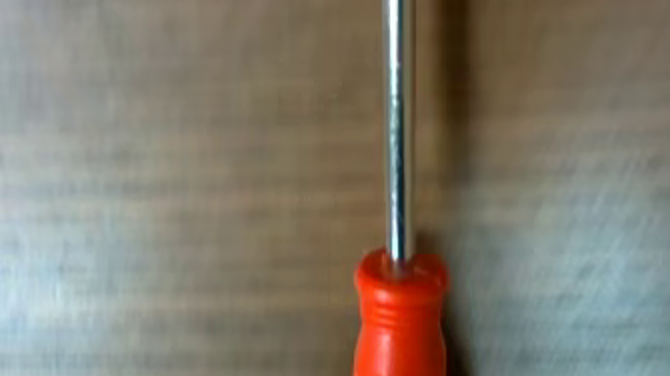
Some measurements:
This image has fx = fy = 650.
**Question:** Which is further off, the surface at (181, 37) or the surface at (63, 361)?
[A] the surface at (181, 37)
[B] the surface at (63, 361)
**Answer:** B

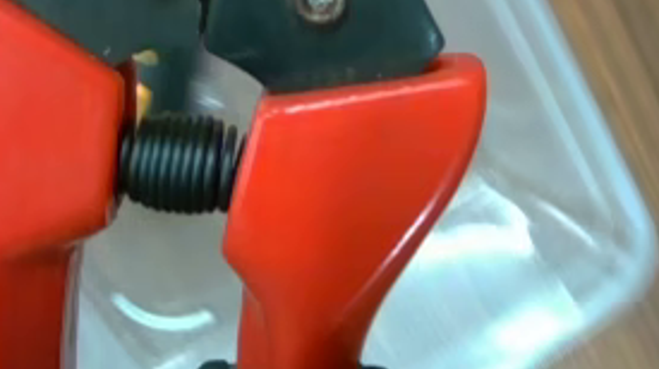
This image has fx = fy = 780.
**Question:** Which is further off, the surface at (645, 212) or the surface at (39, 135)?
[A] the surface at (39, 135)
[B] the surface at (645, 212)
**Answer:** B

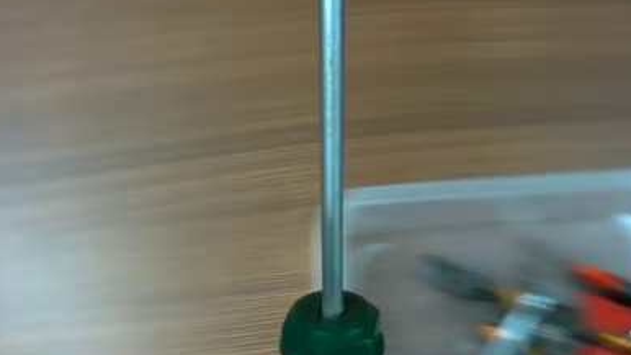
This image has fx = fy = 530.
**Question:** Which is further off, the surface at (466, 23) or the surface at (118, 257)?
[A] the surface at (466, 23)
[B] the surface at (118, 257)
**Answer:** A

